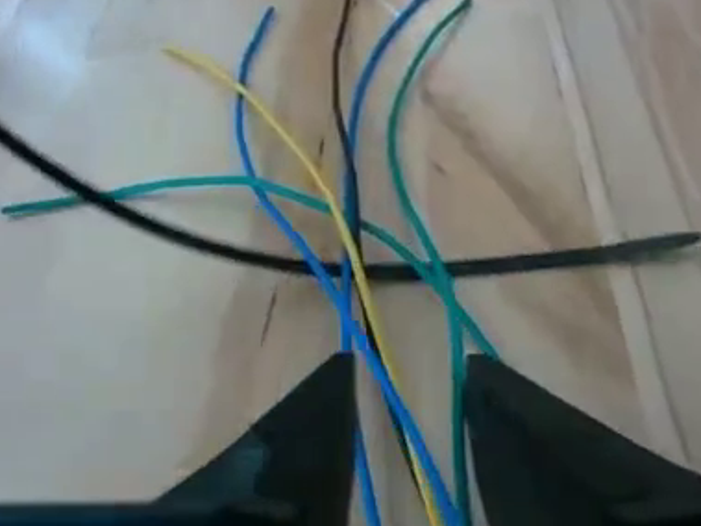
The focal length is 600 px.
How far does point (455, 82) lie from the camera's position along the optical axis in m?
0.22

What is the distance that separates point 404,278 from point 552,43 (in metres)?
0.12

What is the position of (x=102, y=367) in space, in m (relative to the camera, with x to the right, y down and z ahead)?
(-0.070, 0.029, 0.168)

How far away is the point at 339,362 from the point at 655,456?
5.0 cm

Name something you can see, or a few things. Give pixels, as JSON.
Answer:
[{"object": "cables", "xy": [537, 260]}]

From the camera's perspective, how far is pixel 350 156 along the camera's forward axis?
0.20 m

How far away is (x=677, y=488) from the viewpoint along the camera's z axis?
5.9cm

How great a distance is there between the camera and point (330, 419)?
0.254 ft

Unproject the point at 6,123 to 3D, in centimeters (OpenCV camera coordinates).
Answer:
(-13.6, -5.5, 23.7)

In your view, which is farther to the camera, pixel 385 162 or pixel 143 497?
pixel 385 162

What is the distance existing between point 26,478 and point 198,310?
6.1 cm

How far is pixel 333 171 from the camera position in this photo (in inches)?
7.86

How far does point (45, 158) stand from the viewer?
0.730 feet

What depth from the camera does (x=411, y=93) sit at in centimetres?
21.7

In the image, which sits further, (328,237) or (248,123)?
(248,123)

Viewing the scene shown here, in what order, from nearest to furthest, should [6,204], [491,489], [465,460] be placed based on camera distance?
1. [491,489]
2. [465,460]
3. [6,204]

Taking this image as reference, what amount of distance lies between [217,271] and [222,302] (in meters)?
0.01

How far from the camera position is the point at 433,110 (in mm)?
211
